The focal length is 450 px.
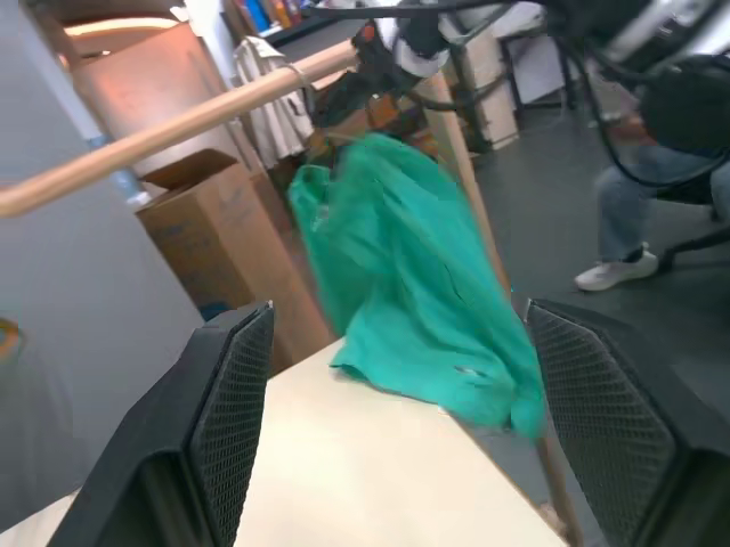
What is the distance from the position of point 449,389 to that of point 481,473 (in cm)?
10.1

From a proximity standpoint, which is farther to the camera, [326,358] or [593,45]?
[326,358]

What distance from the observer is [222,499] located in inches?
2.73

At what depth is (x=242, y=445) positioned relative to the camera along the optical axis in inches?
3.10

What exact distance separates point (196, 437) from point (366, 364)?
1.386 ft

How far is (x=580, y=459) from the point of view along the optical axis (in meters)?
0.09

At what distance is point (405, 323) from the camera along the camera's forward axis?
494 millimetres

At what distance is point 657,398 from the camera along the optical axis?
0.210ft

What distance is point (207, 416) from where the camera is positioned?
6.4cm

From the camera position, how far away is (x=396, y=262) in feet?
1.55

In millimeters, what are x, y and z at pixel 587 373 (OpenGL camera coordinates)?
(39, -17, -80)

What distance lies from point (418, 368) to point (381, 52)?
29.8 centimetres

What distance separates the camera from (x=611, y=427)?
0.237 feet

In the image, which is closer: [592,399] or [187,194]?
[592,399]

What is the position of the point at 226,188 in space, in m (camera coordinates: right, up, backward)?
(-0.331, 0.209, -1.061)

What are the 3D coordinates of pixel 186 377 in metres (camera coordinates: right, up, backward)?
(-0.028, -0.016, -0.070)

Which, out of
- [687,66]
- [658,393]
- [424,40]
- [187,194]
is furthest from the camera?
[187,194]

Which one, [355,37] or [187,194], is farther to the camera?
[187,194]

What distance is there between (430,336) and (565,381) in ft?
1.27

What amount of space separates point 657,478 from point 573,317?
3.2 cm

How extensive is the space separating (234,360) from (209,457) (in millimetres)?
17

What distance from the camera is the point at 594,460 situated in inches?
3.10

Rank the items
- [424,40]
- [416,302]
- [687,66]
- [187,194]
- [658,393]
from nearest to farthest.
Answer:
1. [658,393]
2. [687,66]
3. [424,40]
4. [416,302]
5. [187,194]
